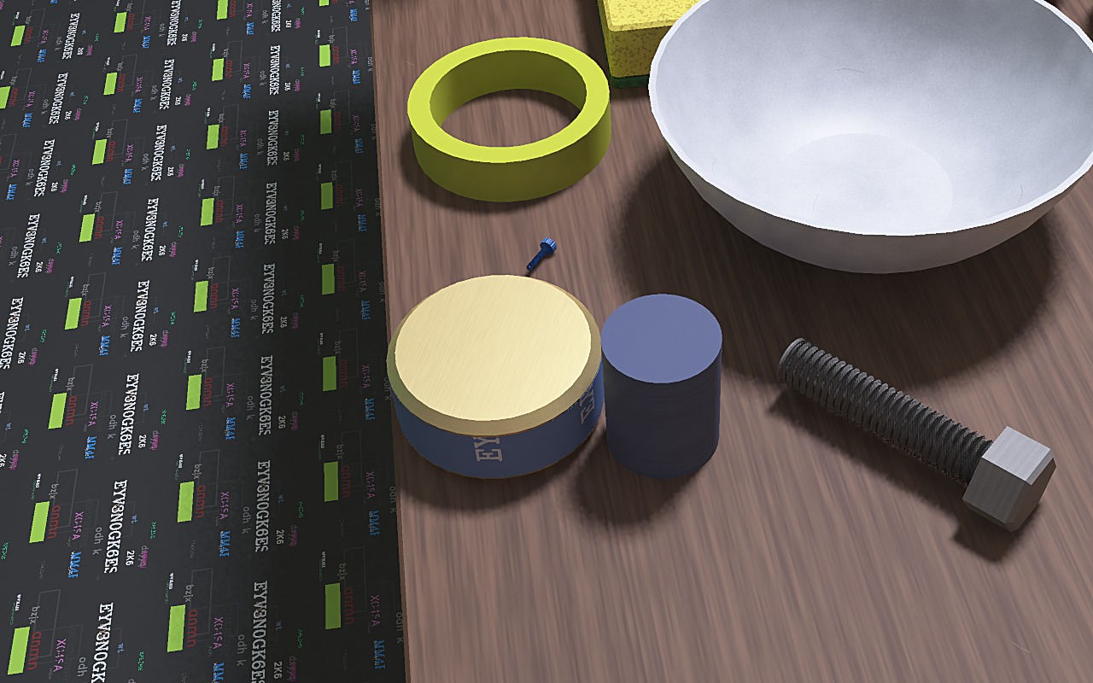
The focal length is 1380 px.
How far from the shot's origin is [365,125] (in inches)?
73.04

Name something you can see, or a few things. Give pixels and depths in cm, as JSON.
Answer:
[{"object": "bolt", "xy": [933, 439], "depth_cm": 51.0}, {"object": "cylinder", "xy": [662, 385], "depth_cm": 49.3}]

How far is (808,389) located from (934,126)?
18.4 cm

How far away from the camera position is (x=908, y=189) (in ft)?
2.06

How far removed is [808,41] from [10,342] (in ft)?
4.04

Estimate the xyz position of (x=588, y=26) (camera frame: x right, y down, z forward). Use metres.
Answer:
(0.023, -0.169, 0.741)

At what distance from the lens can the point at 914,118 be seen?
0.66m

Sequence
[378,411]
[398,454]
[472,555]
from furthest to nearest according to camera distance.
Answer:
[378,411] > [398,454] > [472,555]

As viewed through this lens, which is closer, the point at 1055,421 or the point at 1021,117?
the point at 1055,421

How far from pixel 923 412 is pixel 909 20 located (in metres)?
0.23

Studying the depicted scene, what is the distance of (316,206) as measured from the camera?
1.75 meters

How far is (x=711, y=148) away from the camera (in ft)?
2.07

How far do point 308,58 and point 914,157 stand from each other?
145.5 cm

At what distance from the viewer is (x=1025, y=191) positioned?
1.956ft

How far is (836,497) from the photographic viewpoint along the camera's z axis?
20.56 inches

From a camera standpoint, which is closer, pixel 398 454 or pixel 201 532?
pixel 398 454

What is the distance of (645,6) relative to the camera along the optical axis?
68.4 cm

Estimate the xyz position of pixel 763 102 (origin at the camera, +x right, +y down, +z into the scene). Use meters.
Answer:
(0.104, -0.114, 0.659)
